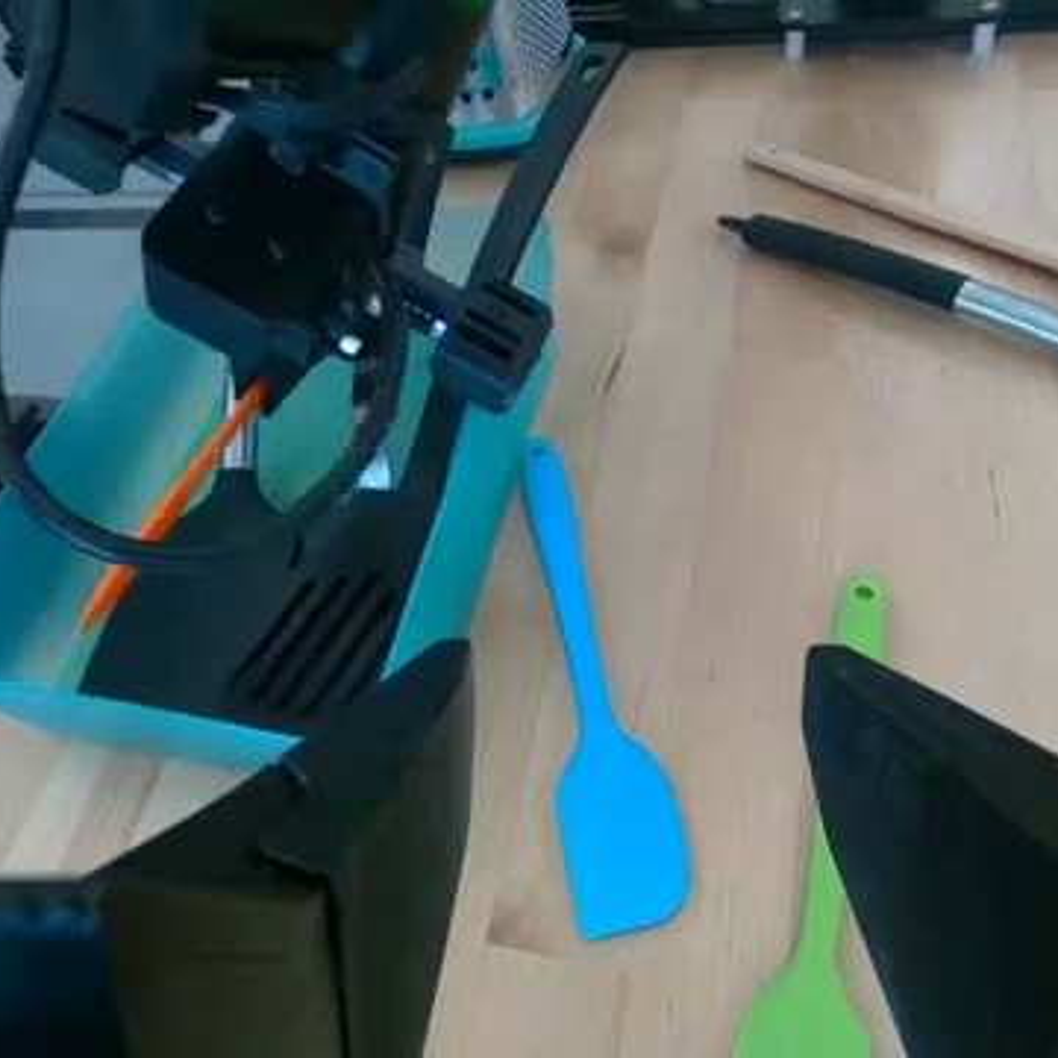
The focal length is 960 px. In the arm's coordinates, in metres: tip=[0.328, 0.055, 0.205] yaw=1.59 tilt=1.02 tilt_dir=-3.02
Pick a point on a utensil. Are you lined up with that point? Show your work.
Utensil: pixel (618, 818)
Where the gripper would land if lowered vertically: (722, 1032)
Offset right in the image ≈ -0.028 m
Offset up in the image ≈ 0.066 m
Image right, in the arm's axes = (cos(yaw), sin(yaw)) = (cos(1.59), sin(1.59)) = (-0.019, 1.000)
Image up, in the arm's axes = (-sin(yaw), cos(yaw)) = (-1.000, -0.019)
Move = offset right · image right + offset up · image up = -0.028 · (-0.019, 1.000) + 0.066 · (-1.000, -0.019) = (-0.065, -0.029) m
Target = tip + move = (0.328, 0.055) + (-0.065, -0.029) = (0.263, 0.026) m
Length of the move = √((-0.065)² + (-0.029)²) = 0.071 m
Lined up (within 0.02 m)? 0.071 ≥ 0.02, so no
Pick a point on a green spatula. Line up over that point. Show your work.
Green spatula: pixel (803, 1015)
Where the gripper would land if lowered vertically: (722, 1032)
Offset right in the image ≈ 0.025 m
Offset up in the image ≈ 0.004 m
Image right, in the arm's axes = (cos(yaw), sin(yaw)) = (cos(1.59), sin(1.59)) = (-0.019, 1.000)
Image up, in the arm's axes = (-sin(yaw), cos(yaw)) = (-1.000, -0.019)
Move = offset right · image right + offset up · image up = 0.025 · (-0.019, 1.000) + 0.004 · (-1.000, -0.019) = (-0.004, 0.025) m
Target = tip + move = (0.328, 0.055) + (-0.004, 0.025) = (0.324, 0.080) m
Length of the move = √((-0.004)² + 0.025²) = 0.025 m
Lined up already (within 0.02 m)? 0.025 ≥ 0.02, so no
